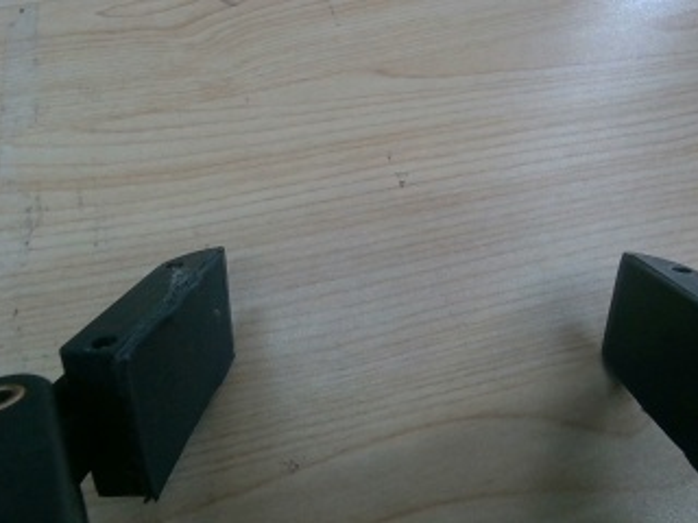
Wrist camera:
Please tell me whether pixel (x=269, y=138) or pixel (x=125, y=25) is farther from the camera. pixel (x=125, y=25)
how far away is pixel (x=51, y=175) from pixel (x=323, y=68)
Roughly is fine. 8 cm
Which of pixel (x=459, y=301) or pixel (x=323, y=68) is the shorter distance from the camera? pixel (x=459, y=301)
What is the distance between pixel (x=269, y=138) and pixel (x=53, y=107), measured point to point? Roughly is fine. 6 cm
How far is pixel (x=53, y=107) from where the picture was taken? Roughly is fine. 14 cm
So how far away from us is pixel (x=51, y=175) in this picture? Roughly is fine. 13 cm
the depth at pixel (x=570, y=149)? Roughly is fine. 12 cm
